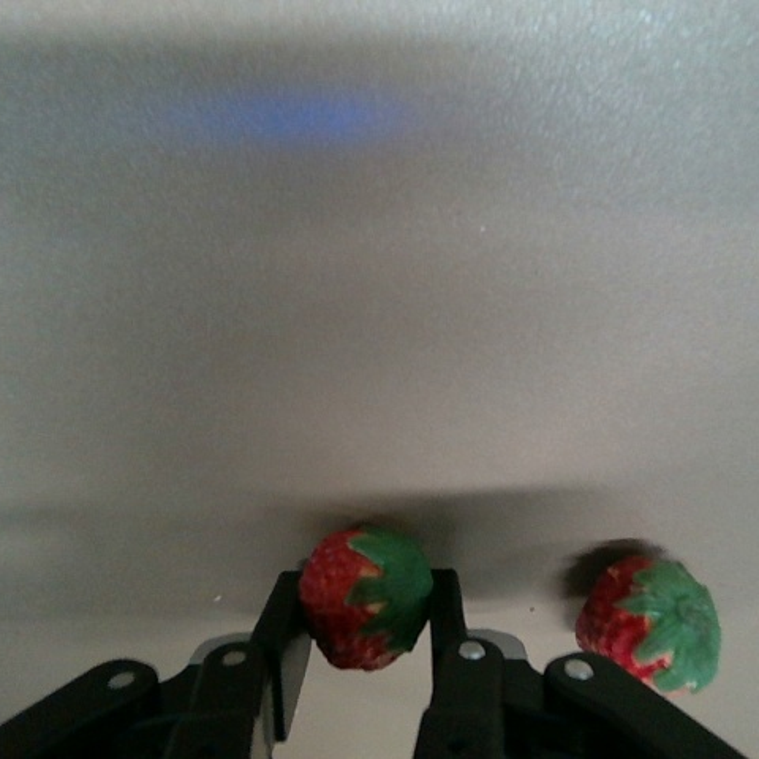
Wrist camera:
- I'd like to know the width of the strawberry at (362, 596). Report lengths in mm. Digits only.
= 30
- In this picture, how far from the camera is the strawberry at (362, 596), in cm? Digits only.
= 13.5
